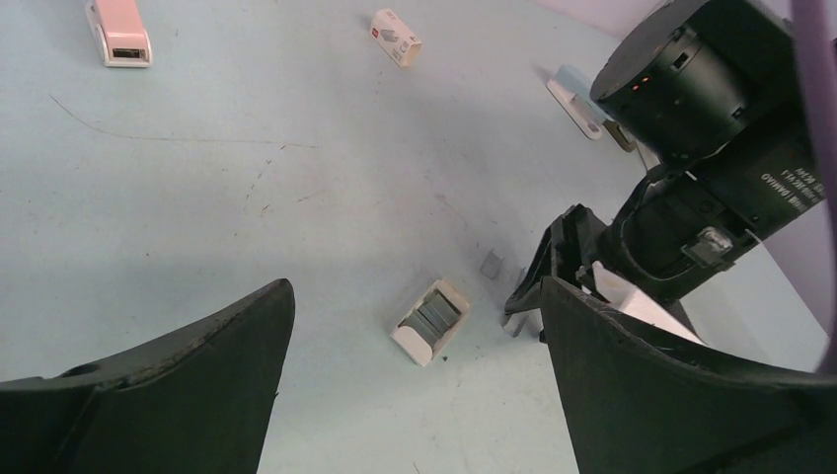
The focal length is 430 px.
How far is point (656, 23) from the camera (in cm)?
19.0
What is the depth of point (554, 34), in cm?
70.5
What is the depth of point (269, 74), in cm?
35.4
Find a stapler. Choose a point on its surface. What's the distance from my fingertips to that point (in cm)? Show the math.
Where the fingertips would meet: pixel (416, 289), depth ≈ 14.9 cm
Stapler: pixel (114, 20), depth ≈ 27.0 cm
Forward = object depth - fingertip depth = 27.0 - 14.9 = 12.1 cm
Right of the fingertips ≈ -19.5 cm
Down from the fingertips ≈ -15.8 cm
Distance = √(forward² + right² + down²) = √(12.1² + (-19.5)² + (-15.8)²) = 27.9 cm
